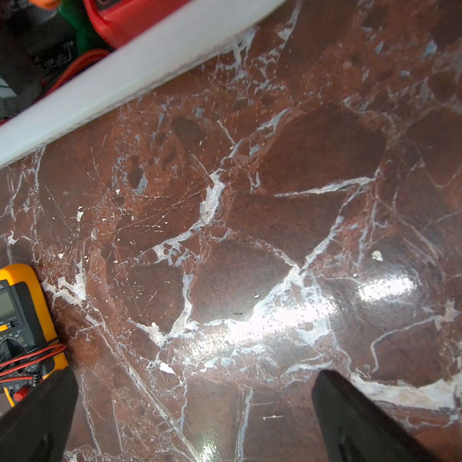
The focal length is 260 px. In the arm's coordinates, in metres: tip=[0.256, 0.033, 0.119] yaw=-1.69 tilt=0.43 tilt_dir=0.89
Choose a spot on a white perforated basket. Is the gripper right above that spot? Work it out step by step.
White perforated basket: pixel (87, 92)
Spot straight below the gripper: (248, 267)
Gap right in the picture ≈ -0.046 m
Gap up in the picture ≈ 0.096 m
Picture right, in the arm's axes = (cos(yaw), sin(yaw)) = (cos(-1.69), sin(-1.69)) = (-0.119, -0.993)
Picture up, in the arm's axes = (-sin(yaw), cos(yaw)) = (0.993, -0.119)
Move = gap right × picture right + gap up × picture up = -0.046 × (-0.119, -0.993) + 0.096 × (0.993, -0.119) = (0.101, 0.034) m
New position = tip + move = (0.256, 0.033) + (0.101, 0.034) = (0.357, 0.067) m
Distance to move = √(0.101² + 0.034²) = 0.107 m
Lined up (within 0.02 m)? 0.107 ≥ 0.02, so no
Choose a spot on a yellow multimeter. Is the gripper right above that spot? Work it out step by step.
Yellow multimeter: pixel (12, 323)
Spot straight below the gripper: (248, 267)
Gap right in the picture ≈ -0.229 m
Gap up in the picture ≈ -0.078 m
Picture right, in the arm's axes = (cos(yaw), sin(yaw)) = (cos(-1.69), sin(-1.69)) = (-0.119, -0.993)
Picture up, in the arm's axes = (-sin(yaw), cos(yaw)) = (0.993, -0.119)
Move = gap right × picture right + gap up × picture up = -0.229 × (-0.119, -0.993) + (-0.078) × (0.993, -0.119) = (-0.050, 0.237) m
New position = tip + move = (0.256, 0.033) + (-0.050, 0.237) = (0.206, 0.270) m
Distance to move = √((-0.050)² + 0.237²) = 0.242 m
Lined up (within 0.02 m)? 0.242 ≥ 0.02, so no
